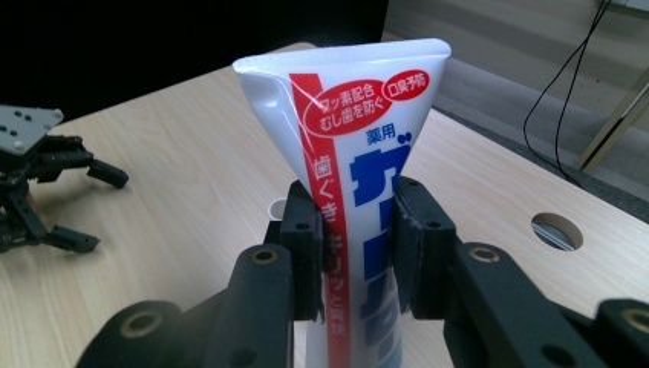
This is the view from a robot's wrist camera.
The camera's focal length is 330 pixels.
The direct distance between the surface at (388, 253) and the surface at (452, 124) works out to 44 cm.
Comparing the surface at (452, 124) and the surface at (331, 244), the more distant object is the surface at (452, 124).
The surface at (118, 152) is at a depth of 44 cm.
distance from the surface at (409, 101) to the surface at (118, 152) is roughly 47 cm
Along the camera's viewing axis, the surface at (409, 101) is 8 cm out.
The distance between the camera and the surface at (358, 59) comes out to 8 cm.
